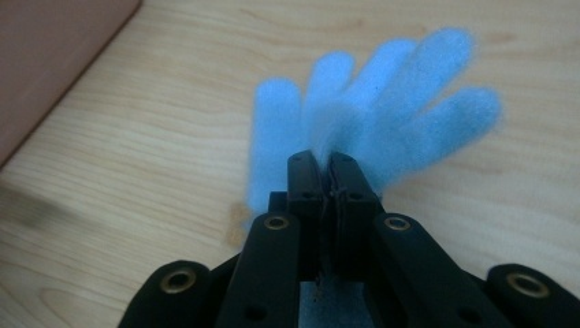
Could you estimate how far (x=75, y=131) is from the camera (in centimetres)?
20.5

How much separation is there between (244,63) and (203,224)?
11.5 centimetres

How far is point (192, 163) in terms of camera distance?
17.8 cm

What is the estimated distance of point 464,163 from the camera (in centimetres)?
14.9

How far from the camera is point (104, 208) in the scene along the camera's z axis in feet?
0.568

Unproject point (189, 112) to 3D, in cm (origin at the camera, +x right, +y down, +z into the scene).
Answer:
(-6.6, -3.4, 19.6)

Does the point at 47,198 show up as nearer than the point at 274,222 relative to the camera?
No

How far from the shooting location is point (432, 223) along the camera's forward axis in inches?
5.51

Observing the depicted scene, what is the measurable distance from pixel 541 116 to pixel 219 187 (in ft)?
0.576

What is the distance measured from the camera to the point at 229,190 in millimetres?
165

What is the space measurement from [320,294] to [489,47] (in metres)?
0.183

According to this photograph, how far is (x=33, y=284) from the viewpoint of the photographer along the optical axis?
0.159 metres

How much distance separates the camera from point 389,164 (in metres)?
0.144

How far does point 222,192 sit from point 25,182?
137 mm

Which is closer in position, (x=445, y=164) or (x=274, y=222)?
(x=274, y=222)

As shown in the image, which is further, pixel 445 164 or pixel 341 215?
pixel 445 164

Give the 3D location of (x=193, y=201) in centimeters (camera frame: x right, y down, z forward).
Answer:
(-5.4, 2.1, 16.6)
